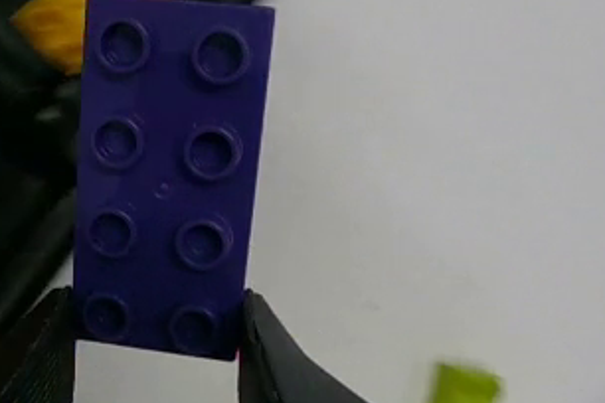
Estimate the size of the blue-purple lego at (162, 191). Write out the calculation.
Physical size: about 6.1 cm
Edges: (147, 348), (182, 0)
Size in pixels = sqrt((182 - 147)^2 + (348 - 0)^2) = 350 px
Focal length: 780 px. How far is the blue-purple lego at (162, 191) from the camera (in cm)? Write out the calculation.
Depth = focal length * physical size / size in pixels = 780 * 6.1 / 350 = 13.6 cm
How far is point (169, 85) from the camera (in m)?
0.126
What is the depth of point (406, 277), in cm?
42.1
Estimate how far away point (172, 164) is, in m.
0.130
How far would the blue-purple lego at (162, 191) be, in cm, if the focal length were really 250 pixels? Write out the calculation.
Depth = focal length * physical size / size in pixels = 250 * 6.1 / 350 = 4.4 cm
